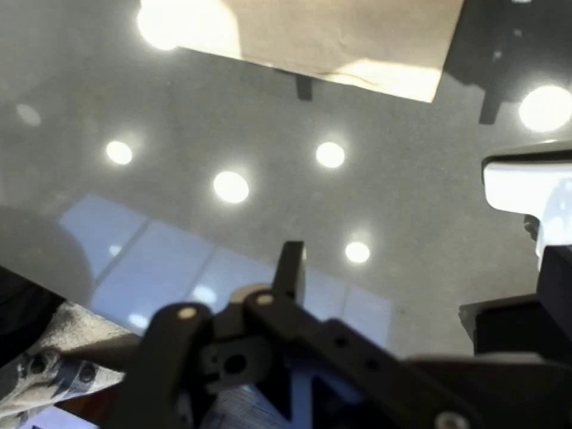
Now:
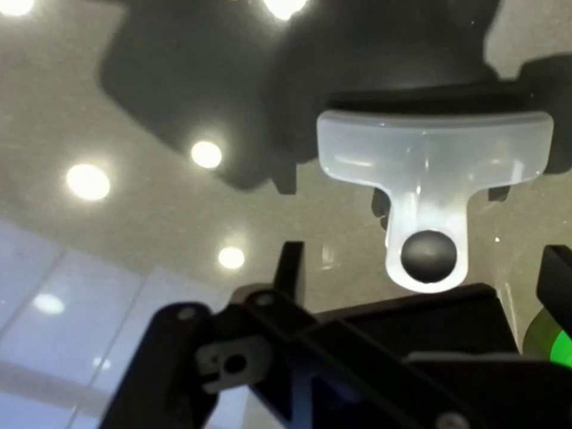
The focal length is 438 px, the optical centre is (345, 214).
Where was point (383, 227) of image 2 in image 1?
[533, 239]
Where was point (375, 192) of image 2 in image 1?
[527, 217]
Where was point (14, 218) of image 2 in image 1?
[275, 238]
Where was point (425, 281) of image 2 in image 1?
hidden
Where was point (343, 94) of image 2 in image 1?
[503, 150]
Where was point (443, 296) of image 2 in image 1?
out of view
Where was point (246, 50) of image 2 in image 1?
[435, 129]
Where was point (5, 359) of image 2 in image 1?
hidden
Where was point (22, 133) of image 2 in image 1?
[288, 187]
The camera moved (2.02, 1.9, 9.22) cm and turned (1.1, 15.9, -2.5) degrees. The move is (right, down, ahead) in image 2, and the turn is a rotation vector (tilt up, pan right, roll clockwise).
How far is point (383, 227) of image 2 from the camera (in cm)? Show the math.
Match in image 1: (533, 239)
Lens distortion: small
Without the rotation = (533, 239) rotated by (-1.1, -15.9, 2.5) degrees = (400, 250)
Disparity in y = 250 - 227 = 23 px
Pixels from centre = 250 - 214 = 36 px
Depth = (focal length * move down - pixels from centre * move ahead) / disparity = (438 * 1.9 - 36 * 9.22) / 23 = (832.2 - 331.92) / 23 = 500.28 / 23 = 21.8 cm
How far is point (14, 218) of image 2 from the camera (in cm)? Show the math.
Match in image 1: (275, 238)
Lens distortion: small
Without the rotation = (275, 238) rotated by (-1.1, -15.9, 2.5) degrees = (139, 243)
Disparity in x = 139 - 14 = 125 px
Pixels from centre = 139 - 345 = -206 px
Depth = (focal length * move right - pixels from centre * move ahead) / disparity = (438 * 2.02 - (-206) * 9.22) / 125 = (884.76 - (-1899.32)) / 125 = 2784.08 / 125 = 22.3 cm
